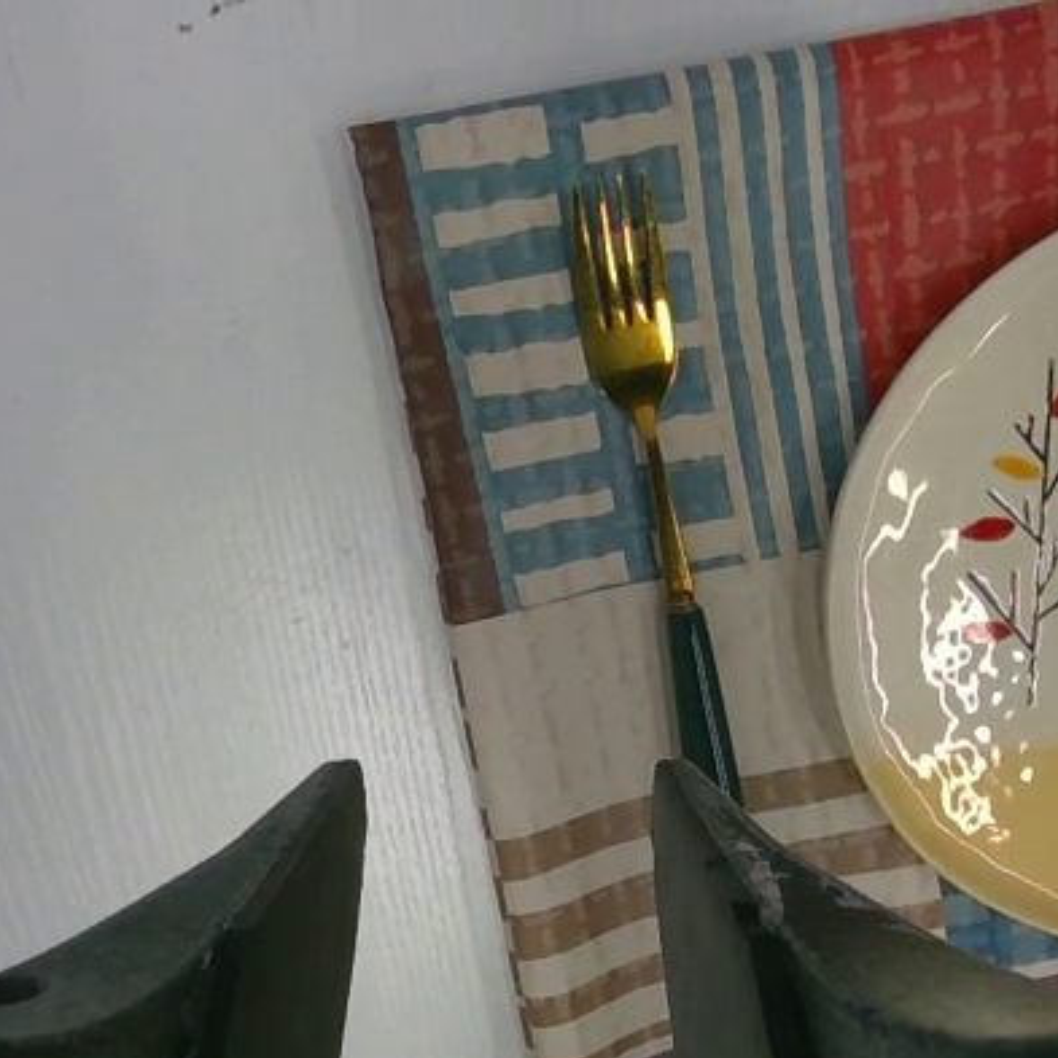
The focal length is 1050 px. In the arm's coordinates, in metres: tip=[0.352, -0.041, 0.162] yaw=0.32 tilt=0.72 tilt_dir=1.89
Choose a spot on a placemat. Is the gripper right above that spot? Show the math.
Placemat: pixel (841, 187)
Going straight down, the gripper lands at: (505, 637)
Error right in the picture ≈ 0.087 m
Error up in the picture ≈ 0.116 m
Picture right, in the arm's axes = (cos(yaw), sin(yaw)) = (cos(0.32), sin(0.32)) = (0.949, 0.315)
Picture up, in the arm's axes = (-sin(yaw), cos(yaw)) = (-0.315, 0.949)
Move = error right × picture right + error up × picture up = 0.087 × (0.949, 0.315) + 0.116 × (-0.315, 0.949) = (0.046, 0.137) m
Target = tip + move = (0.352, -0.041) + (0.046, 0.137) = (0.398, 0.096) m
Length of the move = √(0.046² + 0.137²) = 0.145 m
Lined up (within 0.02 m)? 0.145 ≥ 0.02, so no
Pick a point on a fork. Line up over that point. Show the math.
Fork: pixel (620, 257)
Going straight down, the gripper lands at: (505, 637)
Error right in the picture ≈ 0.030 m
Error up in the picture ≈ 0.097 m
Picture right, in the arm's axes = (cos(yaw), sin(yaw)) = (cos(0.32), sin(0.32)) = (0.949, 0.315)
Picture up, in the arm's axes = (-sin(yaw), cos(yaw)) = (-0.315, 0.949)
Move = error right × picture right + error up × picture up = 0.030 × (0.949, 0.315) + 0.097 × (-0.315, 0.949) = (-0.002, 0.102) m
Target = tip + move = (0.352, -0.041) + (-0.002, 0.102) = (0.350, 0.061) m
Length of the move = √((-0.002)² + 0.102²) = 0.102 m
Lined up before the move (within 0.02 m)? 0.102 ≥ 0.02, so no
